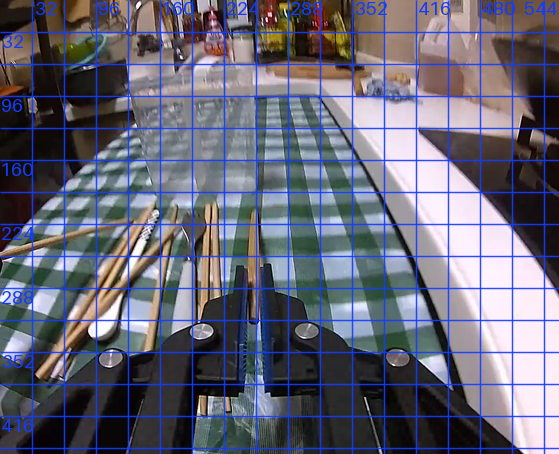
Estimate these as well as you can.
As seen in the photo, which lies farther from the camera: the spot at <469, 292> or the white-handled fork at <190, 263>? white-handled fork at <190, 263>
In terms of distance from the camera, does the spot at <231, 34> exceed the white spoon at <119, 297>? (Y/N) Y
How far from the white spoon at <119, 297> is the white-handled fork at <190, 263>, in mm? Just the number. 73
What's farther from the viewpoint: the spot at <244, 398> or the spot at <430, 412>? spot at <244, 398>
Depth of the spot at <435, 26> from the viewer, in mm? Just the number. 565
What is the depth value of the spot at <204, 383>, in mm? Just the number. 62
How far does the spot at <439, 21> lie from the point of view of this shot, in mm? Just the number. 551
